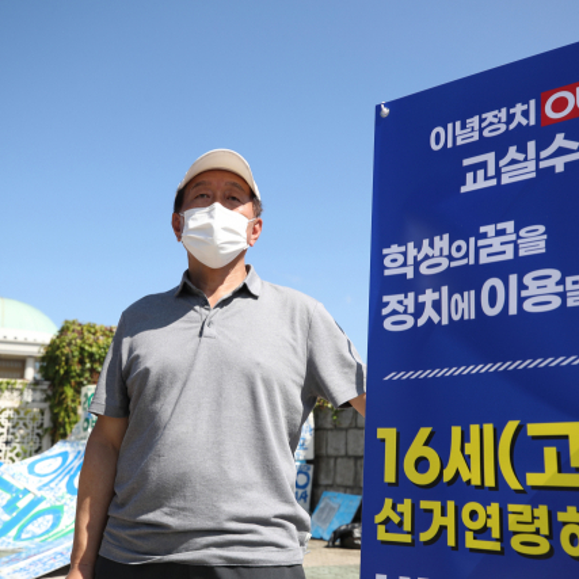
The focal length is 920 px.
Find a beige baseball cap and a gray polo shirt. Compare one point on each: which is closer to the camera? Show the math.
Beige baseball cap: pixel (223, 164), depth ≈ 226.4 cm
Gray polo shirt: pixel (218, 421), depth ≈ 198.4 cm
Compare the depths: 198.4 < 226.4
Answer: gray polo shirt
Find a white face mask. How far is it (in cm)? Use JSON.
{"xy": [214, 235], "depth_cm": 222.7}
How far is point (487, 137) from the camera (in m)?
1.953
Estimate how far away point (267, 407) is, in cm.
200.7
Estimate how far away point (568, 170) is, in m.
1.838
